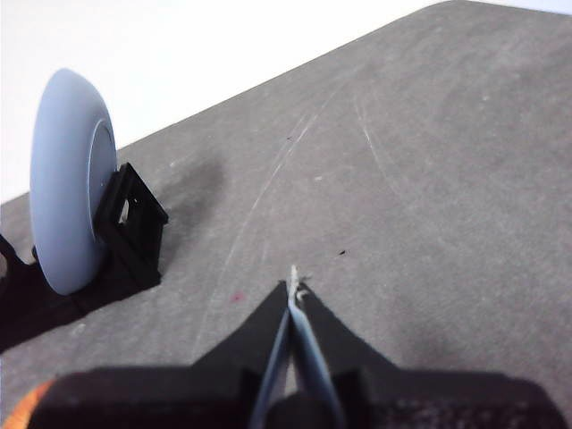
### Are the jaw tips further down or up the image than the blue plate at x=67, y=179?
down

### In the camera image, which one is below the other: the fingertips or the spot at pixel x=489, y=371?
the spot at pixel x=489, y=371

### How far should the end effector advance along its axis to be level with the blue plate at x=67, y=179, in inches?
6.5 in

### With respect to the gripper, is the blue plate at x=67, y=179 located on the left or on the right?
left

